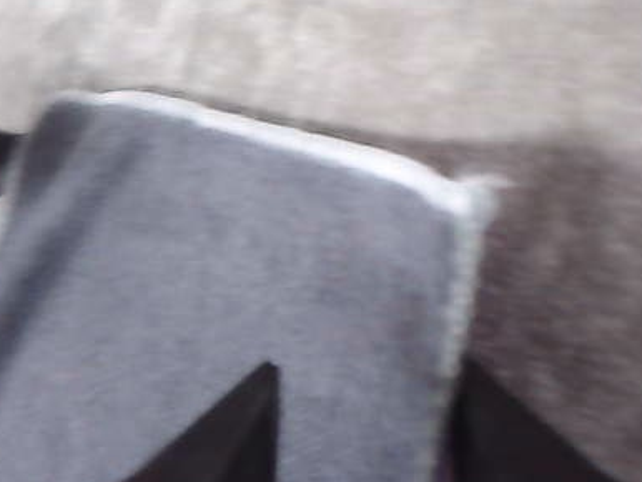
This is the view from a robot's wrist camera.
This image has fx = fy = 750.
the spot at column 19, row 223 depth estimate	11 inches
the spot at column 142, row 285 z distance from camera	9 inches
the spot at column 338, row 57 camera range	7 inches
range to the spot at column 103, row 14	11 inches
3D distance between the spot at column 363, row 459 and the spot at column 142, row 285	4 inches
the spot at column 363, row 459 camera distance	6 inches
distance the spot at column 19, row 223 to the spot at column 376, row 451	7 inches
